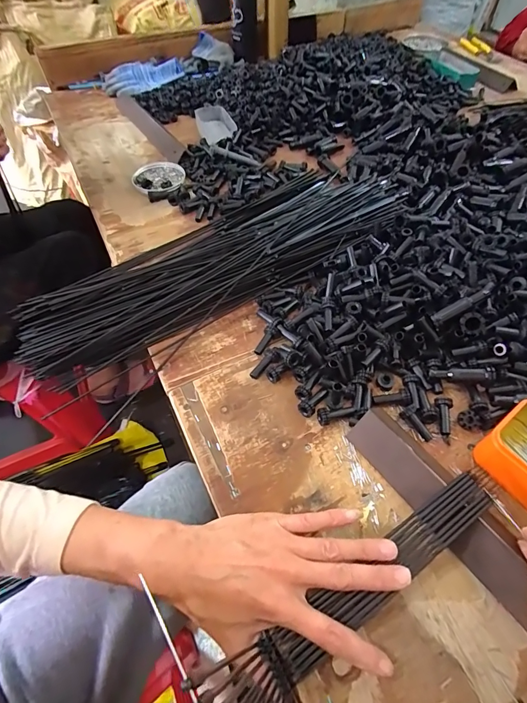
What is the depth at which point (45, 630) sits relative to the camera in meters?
0.373

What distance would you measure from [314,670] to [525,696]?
0.150 metres

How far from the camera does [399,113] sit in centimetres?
72.2

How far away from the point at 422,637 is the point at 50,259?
0.831m

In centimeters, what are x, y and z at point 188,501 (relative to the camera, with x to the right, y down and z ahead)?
(-7.8, 15.5, 40.4)

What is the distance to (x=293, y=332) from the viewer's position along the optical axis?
0.451 m

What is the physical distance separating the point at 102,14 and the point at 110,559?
2.131m

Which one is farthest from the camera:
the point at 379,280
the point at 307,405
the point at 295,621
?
the point at 379,280

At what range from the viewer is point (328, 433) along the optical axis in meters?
0.396

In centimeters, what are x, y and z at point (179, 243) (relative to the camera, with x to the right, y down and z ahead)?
(-12.6, -16.3, 55.8)

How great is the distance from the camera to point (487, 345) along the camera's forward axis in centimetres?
42.0

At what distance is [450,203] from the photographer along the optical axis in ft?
1.821

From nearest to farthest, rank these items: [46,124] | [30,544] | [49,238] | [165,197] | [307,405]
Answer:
[30,544] → [307,405] → [165,197] → [49,238] → [46,124]

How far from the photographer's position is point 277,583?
30.0 centimetres

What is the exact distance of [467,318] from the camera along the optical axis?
1.365 ft

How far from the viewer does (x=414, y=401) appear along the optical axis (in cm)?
40.2

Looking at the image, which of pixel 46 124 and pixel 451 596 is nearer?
pixel 451 596

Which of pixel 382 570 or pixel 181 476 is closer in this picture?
pixel 382 570

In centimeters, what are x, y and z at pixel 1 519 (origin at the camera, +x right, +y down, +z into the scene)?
(-21.9, 14.0, 32.8)

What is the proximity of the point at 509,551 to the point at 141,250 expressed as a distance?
55.0cm

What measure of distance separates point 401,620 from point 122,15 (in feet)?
7.800

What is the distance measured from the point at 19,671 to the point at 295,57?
114.2cm

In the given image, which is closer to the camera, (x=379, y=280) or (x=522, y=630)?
(x=522, y=630)
